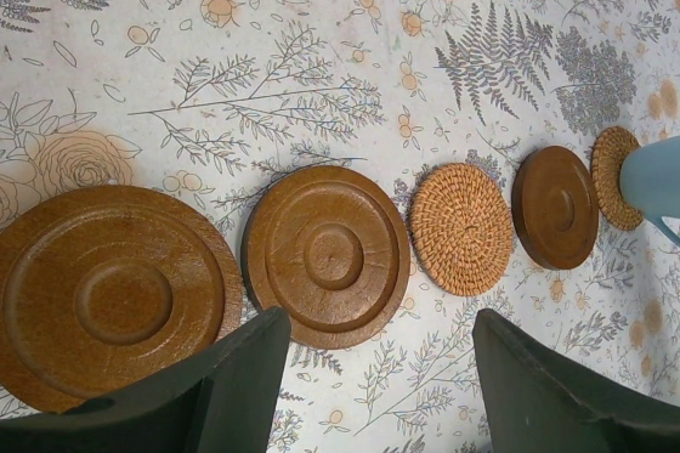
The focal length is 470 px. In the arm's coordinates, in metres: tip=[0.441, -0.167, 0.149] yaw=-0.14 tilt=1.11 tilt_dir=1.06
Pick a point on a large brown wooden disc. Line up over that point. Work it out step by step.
Large brown wooden disc: pixel (119, 281)
Where the gripper would land: (238, 313)
Offset right in the image ≈ -0.059 m
Offset up in the image ≈ 0.015 m
Image right, in the arm's axes = (cos(yaw), sin(yaw)) = (cos(-0.14), sin(-0.14)) = (0.990, -0.140)
Image up, in the arm's axes = (-sin(yaw), cos(yaw)) = (0.140, 0.990)
Move = offset right * image right + offset up * image up = -0.059 * (0.990, -0.140) + 0.015 * (0.140, 0.990) = (-0.056, 0.023) m
Target = tip + move = (0.441, -0.167) + (-0.056, 0.023) = (0.385, -0.144) m
Distance to move = sqrt((-0.056)^2 + 0.023^2) = 0.061 m
Lined up to begin with (within 0.02 m)? 0.061 >= 0.02, so no
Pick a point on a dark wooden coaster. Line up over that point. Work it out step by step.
Dark wooden coaster: pixel (324, 252)
Where the gripper would land: (238, 313)
Offset right in the image ≈ 0.047 m
Offset up in the image ≈ 0.036 m
Image right, in the arm's axes = (cos(yaw), sin(yaw)) = (cos(-0.14), sin(-0.14)) = (0.990, -0.140)
Image up, in the arm's axes = (-sin(yaw), cos(yaw)) = (0.140, 0.990)
Move = offset right * image right + offset up * image up = 0.047 * (0.990, -0.140) + 0.036 * (0.140, 0.990) = (0.052, 0.029) m
Target = tip + move = (0.441, -0.167) + (0.052, 0.029) = (0.493, -0.138) m
Distance to move = sqrt(0.052^2 + 0.029^2) = 0.060 m
Lined up to begin with (within 0.02 m)? 0.060 >= 0.02, so no
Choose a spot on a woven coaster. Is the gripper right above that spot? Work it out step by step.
Woven coaster: pixel (459, 215)
Where the gripper would land: (238, 313)
Offset right in the image ≈ 0.157 m
Offset up in the image ≈ 0.071 m
Image right, in the arm's axes = (cos(yaw), sin(yaw)) = (cos(-0.14), sin(-0.14)) = (0.990, -0.140)
Image up, in the arm's axes = (-sin(yaw), cos(yaw)) = (0.140, 0.990)
Move = offset right * image right + offset up * image up = 0.157 * (0.990, -0.140) + 0.071 * (0.140, 0.990) = (0.165, 0.048) m
Target = tip + move = (0.441, -0.167) + (0.165, 0.048) = (0.606, -0.119) m
Distance to move = sqrt(0.165^2 + 0.048^2) = 0.172 m
Lined up (within 0.02 m)? 0.172 >= 0.02, so no
